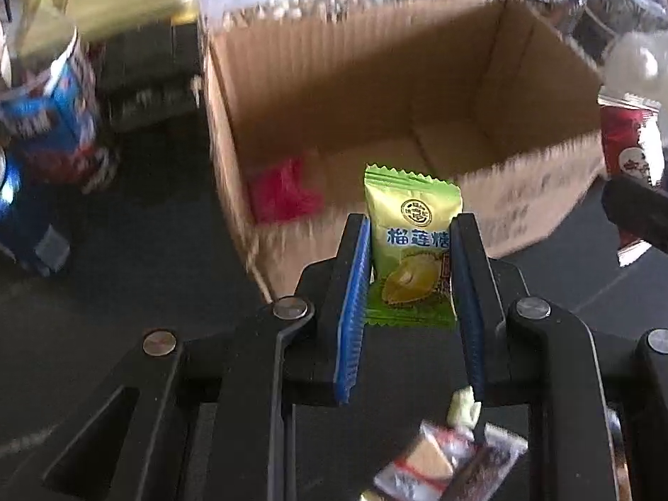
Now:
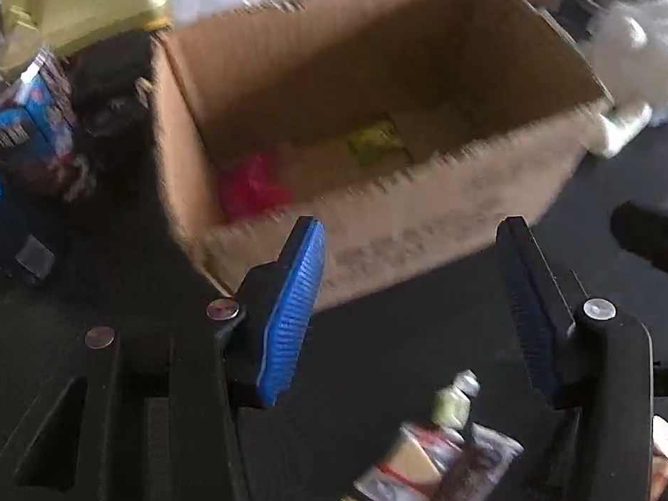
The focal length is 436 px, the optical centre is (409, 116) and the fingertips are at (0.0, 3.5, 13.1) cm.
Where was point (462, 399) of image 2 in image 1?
[474, 400]
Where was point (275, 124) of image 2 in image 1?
[307, 129]
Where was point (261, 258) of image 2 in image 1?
[313, 256]
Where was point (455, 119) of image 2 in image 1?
[475, 135]
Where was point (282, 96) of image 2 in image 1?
[317, 103]
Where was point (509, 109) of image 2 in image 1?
[528, 128]
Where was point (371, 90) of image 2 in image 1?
[399, 102]
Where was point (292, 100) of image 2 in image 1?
[325, 107]
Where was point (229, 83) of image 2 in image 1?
[269, 88]
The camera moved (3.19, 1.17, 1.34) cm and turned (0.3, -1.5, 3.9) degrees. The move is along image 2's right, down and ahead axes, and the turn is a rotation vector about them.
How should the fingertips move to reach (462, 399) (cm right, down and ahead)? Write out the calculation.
In image 1: (474, 400)
Lens distortion: too large to triangulate
Depth by eye ~ 23.7 cm
Right of the camera ~ 3.4 cm
Down from the camera ~ 18.2 cm
From the fingertips = (right, down, depth) - fingertips = (3.4, 18.2, 23.7) - (0.0, 3.5, 13.1) = (3.4, 14.7, 10.6) cm
Would the fingertips close on that exact spot? no
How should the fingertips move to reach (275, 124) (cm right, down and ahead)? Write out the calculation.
In image 1: (307, 129)
Lens distortion: small
With the camera's turn undone = (307, 129) rotated by (-0.3, 1.5, -3.9) degrees = (320, 138)
Parallax in x = 320 - 275 = 45 px
Pixels from centre = 320 - 409 = -89 px
Depth = (focal length * move right - pixels from centre * move ahead) / parallax = (436 * 3.19 - (-89) * 1.34) / 45 = (1390.84 - (-119.26)) / 45 = 1510.1 / 45 = 33.6 cm
Right of the camera ~ -10.7 cm
Down from the camera ~ 0.6 cm
From the fingertips = (right, down, depth) - fingertips = (-10.7, 0.6, 33.6) - (0.0, 3.5, 13.1) = (-10.7, -2.9, 20.5) cm
Would the fingertips close on that exact spot? no
